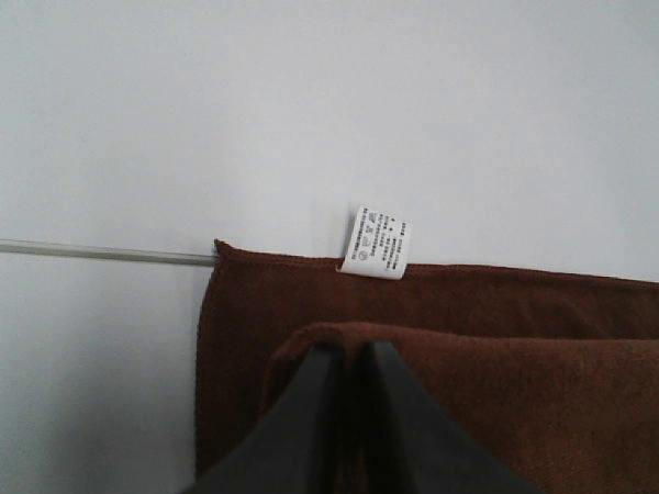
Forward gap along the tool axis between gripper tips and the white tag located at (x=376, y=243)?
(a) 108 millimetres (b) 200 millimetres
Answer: a
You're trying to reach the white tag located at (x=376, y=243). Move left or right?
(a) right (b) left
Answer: a
